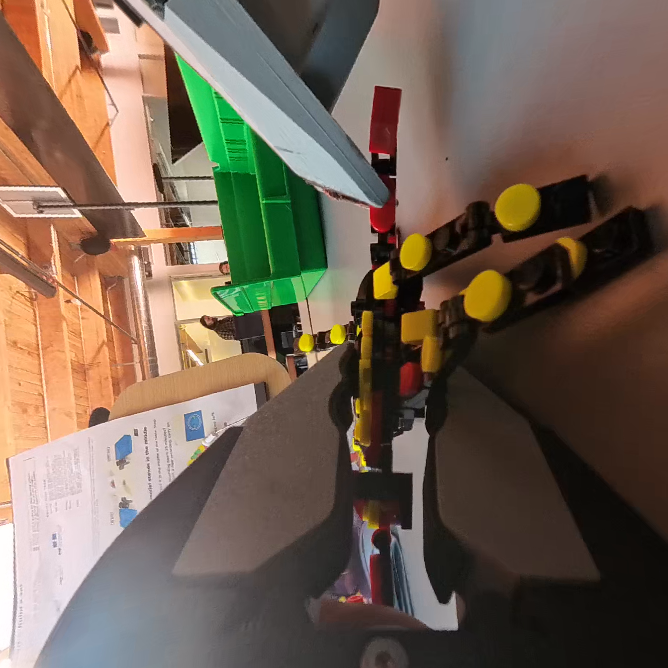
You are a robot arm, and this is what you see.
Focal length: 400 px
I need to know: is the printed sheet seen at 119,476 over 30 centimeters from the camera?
Yes
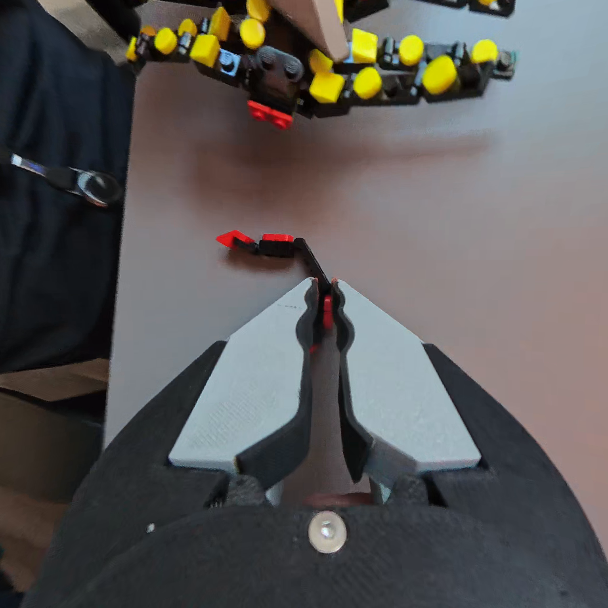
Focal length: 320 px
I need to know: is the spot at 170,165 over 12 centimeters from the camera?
Yes
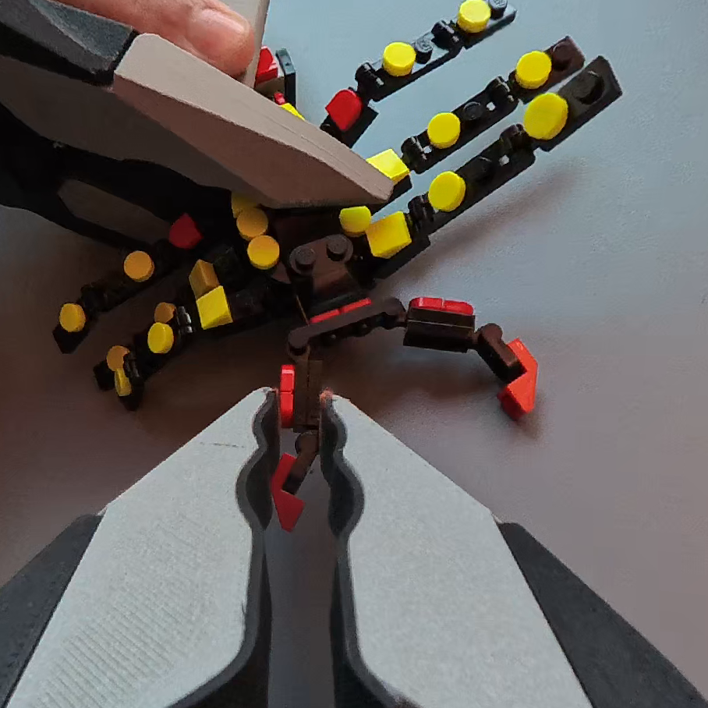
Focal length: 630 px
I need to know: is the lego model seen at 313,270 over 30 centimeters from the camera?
No
